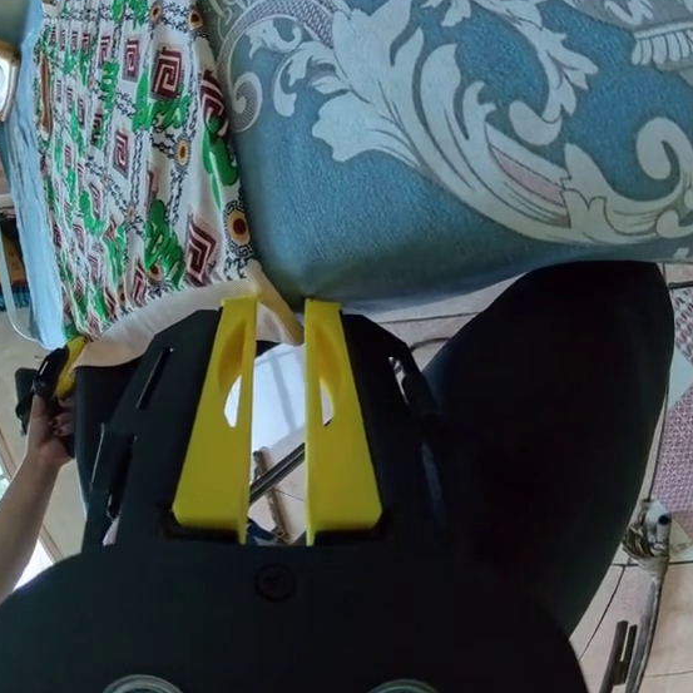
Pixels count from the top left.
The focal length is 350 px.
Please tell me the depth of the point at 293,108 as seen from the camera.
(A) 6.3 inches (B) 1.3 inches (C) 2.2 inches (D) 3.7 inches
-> (A) 6.3 inches
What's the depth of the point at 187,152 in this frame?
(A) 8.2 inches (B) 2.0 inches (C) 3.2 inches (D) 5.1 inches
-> (A) 8.2 inches
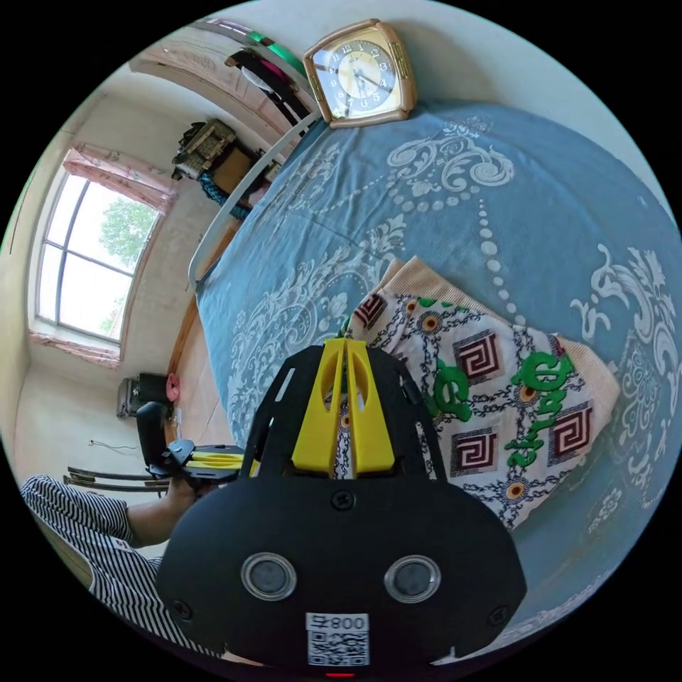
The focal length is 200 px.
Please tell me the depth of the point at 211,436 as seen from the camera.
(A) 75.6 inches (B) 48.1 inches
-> (A) 75.6 inches
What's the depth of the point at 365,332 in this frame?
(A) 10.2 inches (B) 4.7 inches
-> (A) 10.2 inches
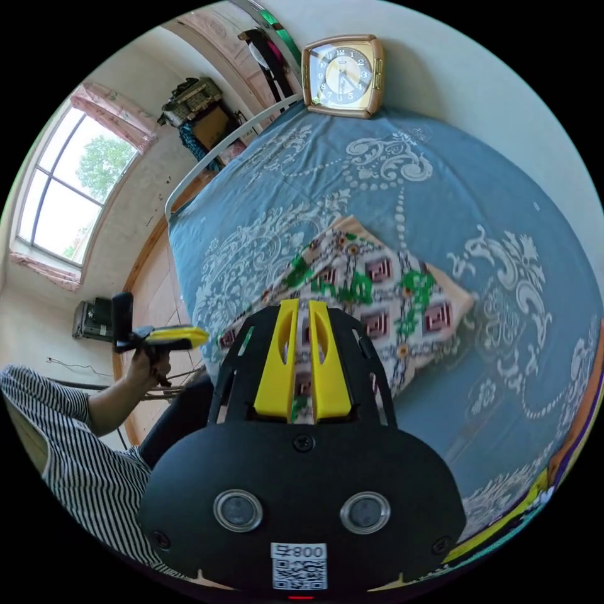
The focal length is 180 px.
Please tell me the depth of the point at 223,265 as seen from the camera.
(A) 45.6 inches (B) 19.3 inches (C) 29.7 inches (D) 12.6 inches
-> (B) 19.3 inches
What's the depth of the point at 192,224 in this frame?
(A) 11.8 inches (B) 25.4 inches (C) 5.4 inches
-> (B) 25.4 inches
